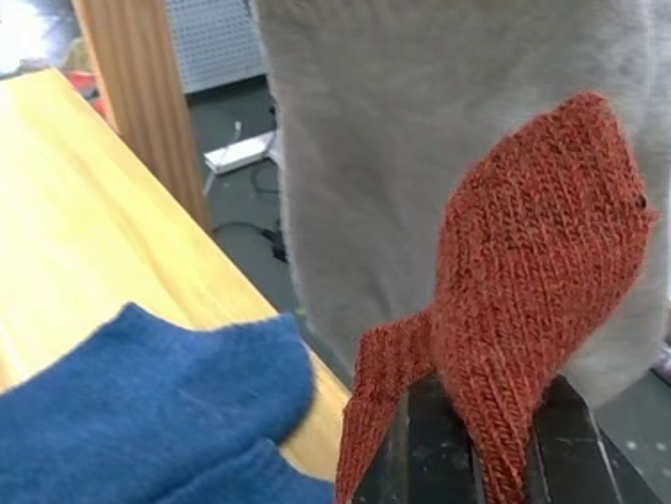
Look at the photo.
(1) How far would I have to move to get from pixel (629, 263) to pixel (468, 270) in a straight line (meters)? Return JSON.
Solution: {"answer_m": 0.018}
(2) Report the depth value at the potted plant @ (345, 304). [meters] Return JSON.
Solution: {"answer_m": null}
(3) I need to know: is pixel (234, 419) nearer the camera than pixel (457, 235) is? Return JSON.
Solution: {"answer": false}
(4) Point to the rust-red sock. Return JSON.
Solution: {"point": [536, 242]}
